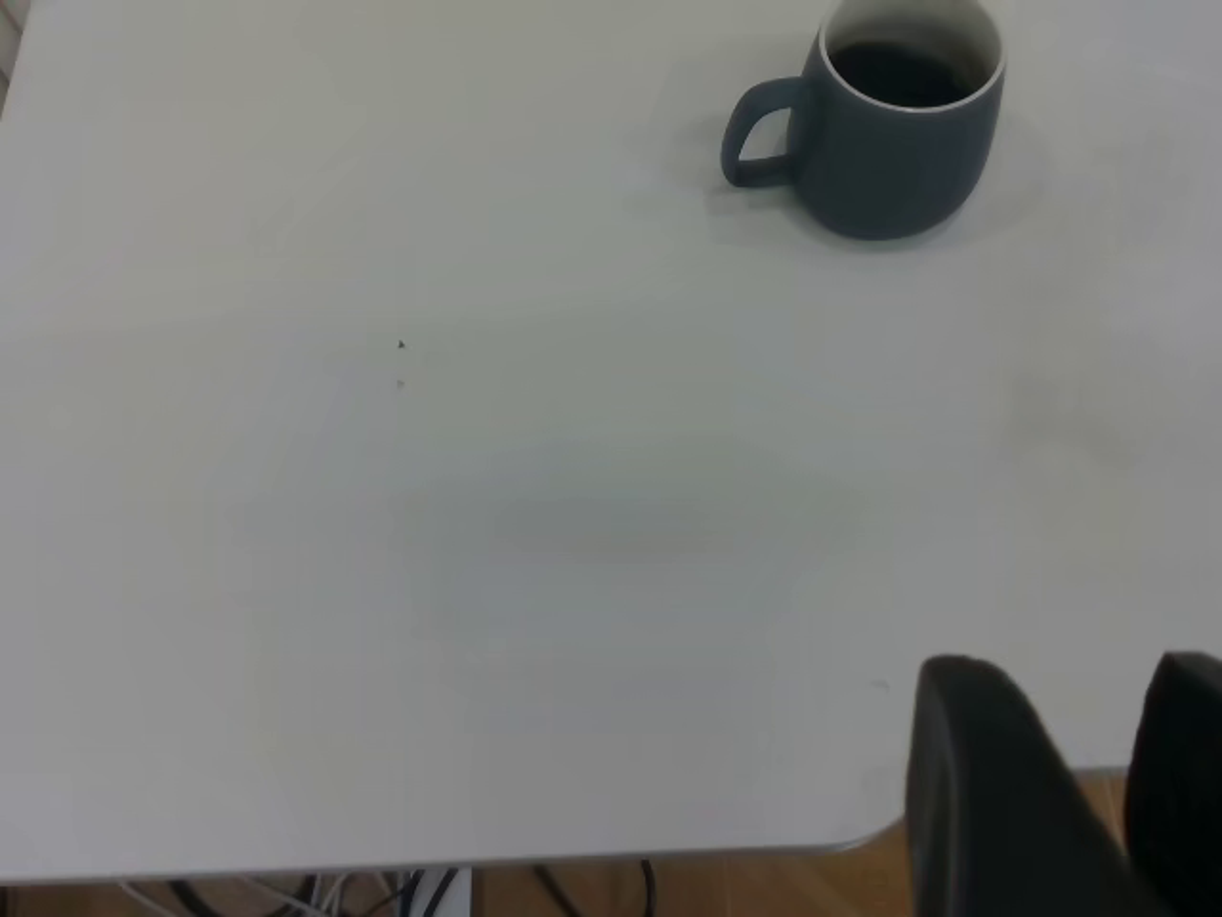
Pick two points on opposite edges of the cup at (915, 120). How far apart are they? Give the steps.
Actual span ≈ 9.6 cm
Edge pixels: (804, 70), (987, 153)
Apparent span = √((987 − 804)² + (153 − 70)²) = 201 px
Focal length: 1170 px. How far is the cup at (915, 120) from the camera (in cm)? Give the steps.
Depth = focal length × actual span ÷ apparent span = 1170 × 9.6 ÷ 201 = 55.9 cm
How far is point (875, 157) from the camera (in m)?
0.520
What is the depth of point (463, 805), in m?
0.456
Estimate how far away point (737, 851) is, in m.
0.448
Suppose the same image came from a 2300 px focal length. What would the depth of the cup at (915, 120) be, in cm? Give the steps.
Depth = focal length × actual span ÷ apparent span = 2300 × 9.6 ÷ 201 = 109.9 cm
